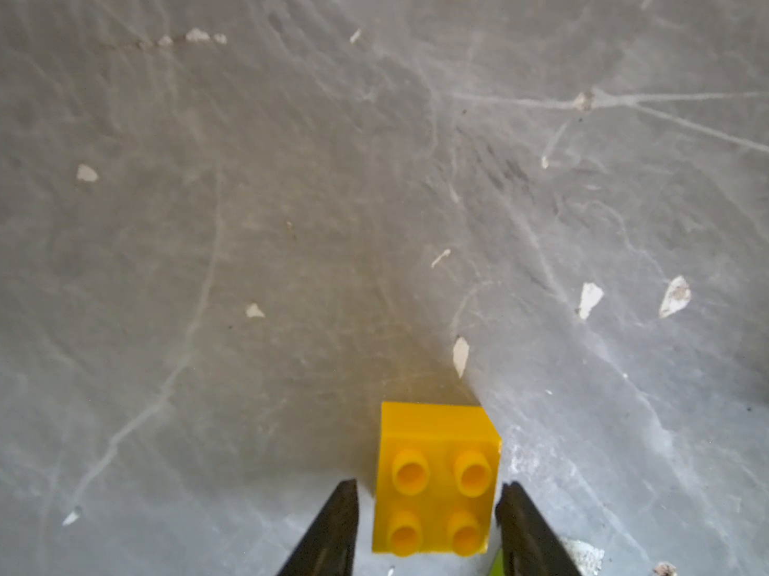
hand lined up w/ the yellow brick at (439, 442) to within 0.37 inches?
No

